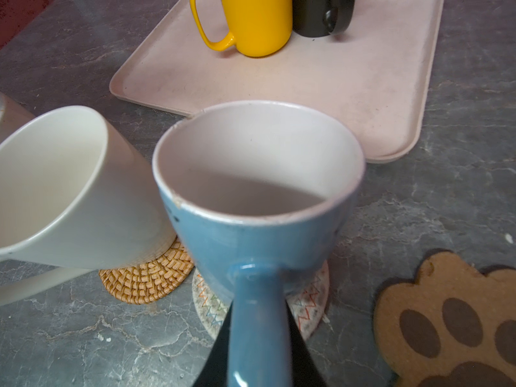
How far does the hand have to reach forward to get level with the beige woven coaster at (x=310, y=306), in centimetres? 3.9 centimetres
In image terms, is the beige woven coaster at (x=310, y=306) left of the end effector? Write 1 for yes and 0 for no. 0
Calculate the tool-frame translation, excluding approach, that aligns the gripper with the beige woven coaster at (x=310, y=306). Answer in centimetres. right: 3.9 centimetres and down: 5.1 centimetres
